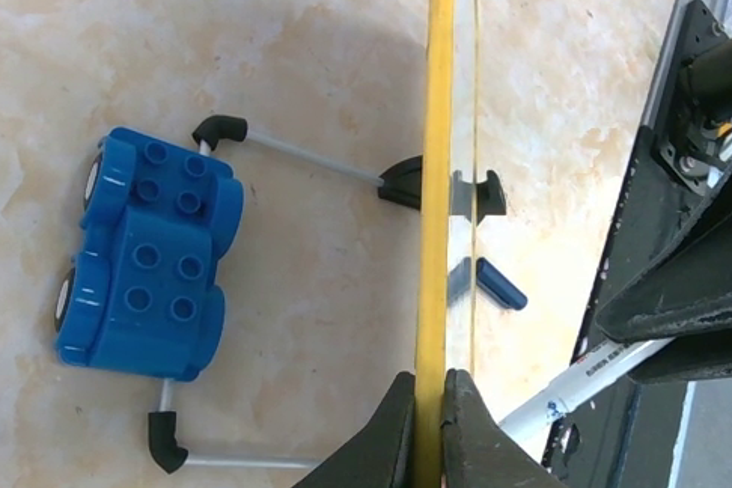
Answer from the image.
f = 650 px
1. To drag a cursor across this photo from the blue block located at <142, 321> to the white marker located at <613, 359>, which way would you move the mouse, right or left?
right
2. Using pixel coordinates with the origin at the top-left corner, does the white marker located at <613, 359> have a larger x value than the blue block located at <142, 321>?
yes
